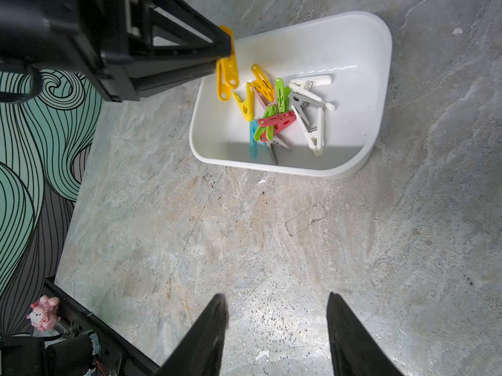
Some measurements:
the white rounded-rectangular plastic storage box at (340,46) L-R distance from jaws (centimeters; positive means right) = +8
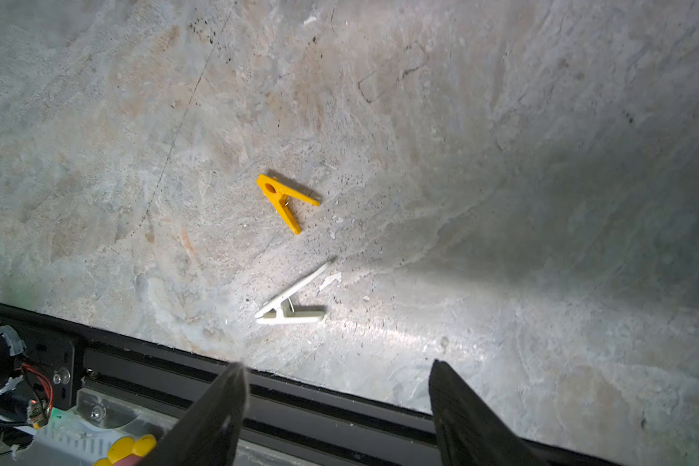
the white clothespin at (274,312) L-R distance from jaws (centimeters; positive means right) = -5
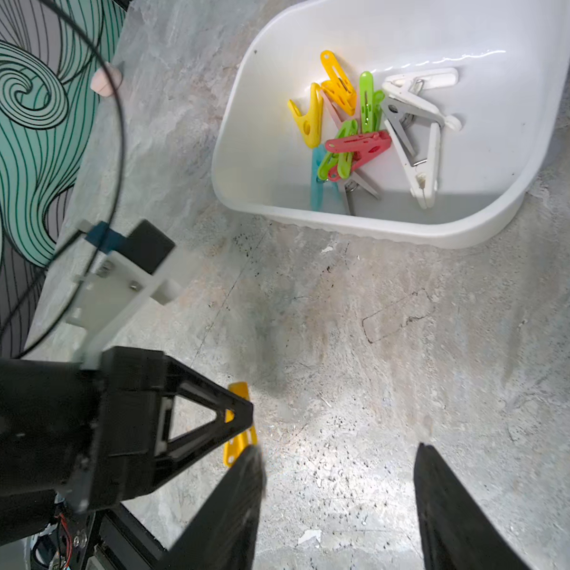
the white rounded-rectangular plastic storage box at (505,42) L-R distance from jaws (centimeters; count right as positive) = +12
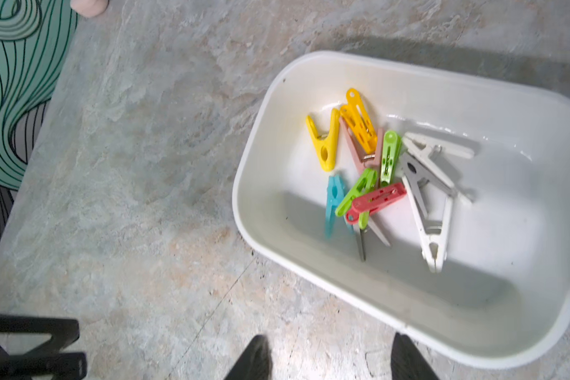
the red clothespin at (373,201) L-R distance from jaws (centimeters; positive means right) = +4
